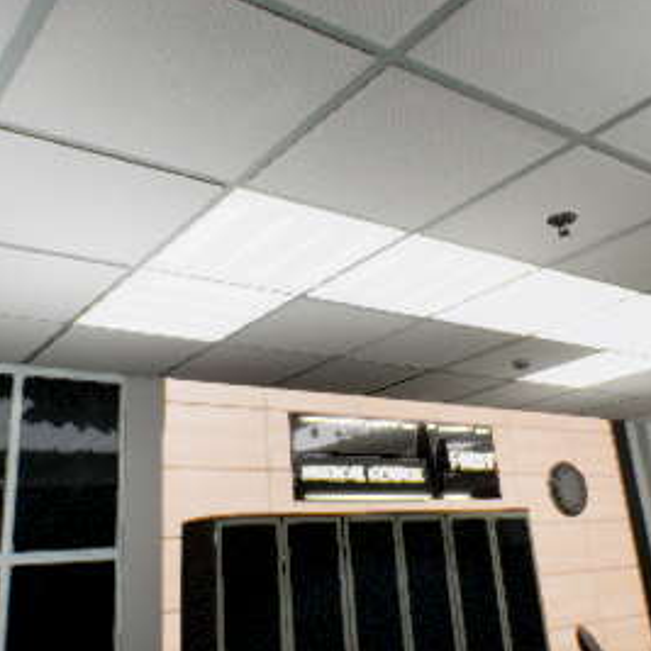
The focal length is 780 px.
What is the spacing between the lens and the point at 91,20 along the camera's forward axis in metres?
2.23

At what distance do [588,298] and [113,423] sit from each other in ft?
11.4

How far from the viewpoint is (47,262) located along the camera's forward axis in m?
3.85

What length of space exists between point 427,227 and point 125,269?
1548 mm

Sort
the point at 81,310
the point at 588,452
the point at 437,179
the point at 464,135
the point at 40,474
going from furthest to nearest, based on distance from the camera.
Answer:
the point at 588,452 → the point at 40,474 → the point at 81,310 → the point at 437,179 → the point at 464,135

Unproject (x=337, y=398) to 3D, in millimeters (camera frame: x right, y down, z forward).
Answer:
(119, 636, 7095)

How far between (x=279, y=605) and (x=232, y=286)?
2.49m

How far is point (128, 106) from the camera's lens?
8.68ft

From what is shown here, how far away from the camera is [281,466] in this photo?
6.54 meters

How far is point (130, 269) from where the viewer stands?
4038 mm

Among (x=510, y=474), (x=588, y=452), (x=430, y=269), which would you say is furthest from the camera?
(x=588, y=452)

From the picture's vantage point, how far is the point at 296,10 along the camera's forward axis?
7.41ft

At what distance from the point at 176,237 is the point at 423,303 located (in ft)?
5.75

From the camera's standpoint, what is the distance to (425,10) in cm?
227

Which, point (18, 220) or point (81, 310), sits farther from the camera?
point (81, 310)

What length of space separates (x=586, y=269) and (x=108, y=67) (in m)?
3.02

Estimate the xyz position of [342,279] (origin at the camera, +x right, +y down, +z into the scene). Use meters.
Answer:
(0.10, -0.27, 4.34)

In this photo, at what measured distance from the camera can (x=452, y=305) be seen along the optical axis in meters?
4.96

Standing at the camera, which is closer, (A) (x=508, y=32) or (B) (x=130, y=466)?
(A) (x=508, y=32)

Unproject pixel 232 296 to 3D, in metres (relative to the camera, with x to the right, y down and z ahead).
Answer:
(-0.53, -0.18, 4.48)

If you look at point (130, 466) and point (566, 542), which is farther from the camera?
point (566, 542)

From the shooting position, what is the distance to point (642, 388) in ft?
25.7

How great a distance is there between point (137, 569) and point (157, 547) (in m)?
0.20
